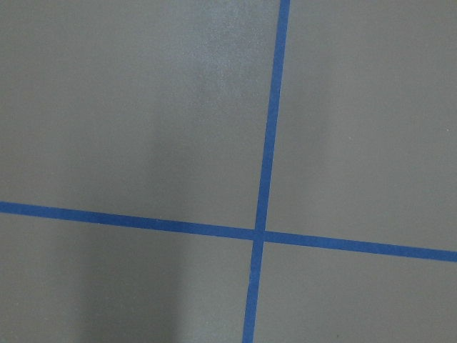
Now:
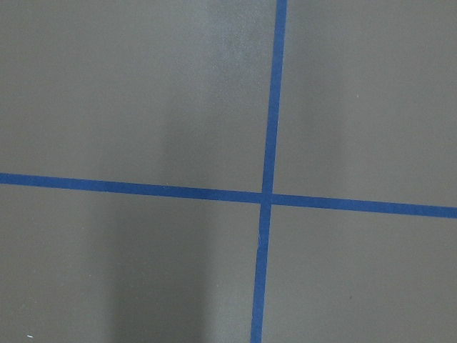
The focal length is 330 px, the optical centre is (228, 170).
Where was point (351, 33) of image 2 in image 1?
[348, 75]
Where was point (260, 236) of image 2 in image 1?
[251, 273]
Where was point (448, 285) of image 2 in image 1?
[430, 325]
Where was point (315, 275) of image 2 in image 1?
[304, 314]
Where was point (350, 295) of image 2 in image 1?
[337, 334]
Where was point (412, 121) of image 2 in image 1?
[402, 164]
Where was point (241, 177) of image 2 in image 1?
[235, 213]
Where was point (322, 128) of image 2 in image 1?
[316, 167]
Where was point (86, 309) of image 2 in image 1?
out of view
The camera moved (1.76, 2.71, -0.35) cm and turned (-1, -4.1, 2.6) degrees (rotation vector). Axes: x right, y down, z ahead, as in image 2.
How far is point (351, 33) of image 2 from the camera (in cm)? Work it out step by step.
In image 1: (348, 75)
Lens distortion: small
Without the rotation = (348, 75) rotated by (1, 4.1, -2.6) degrees = (371, 60)
Shift in y = 60 - 33 = 27 px
Pixels from centre = 60 - 170 = -110 px
Depth = (focal length * move down - pixels from centre * move ahead) / shift = (330 * 2.71 - (-110) * (-0.35)) / 27 = (894.3 - 38.5) / 27 = 855.8 / 27 = 31.7 cm
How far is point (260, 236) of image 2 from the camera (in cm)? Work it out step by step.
In image 1: (251, 273)
Lens distortion: small
Without the rotation = (251, 273) rotated by (1, 4.1, -2.6) degrees = (279, 266)
Shift in y = 266 - 236 = 30 px
Pixels from centre = 266 - 170 = 96 px
Depth = (focal length * move down - pixels from centre * move ahead) / shift = (330 * 2.71 - 96 * (-0.35)) / 30 = (894.3 - (-33.6)) / 30 = 927.9 / 30 = 30.9 cm
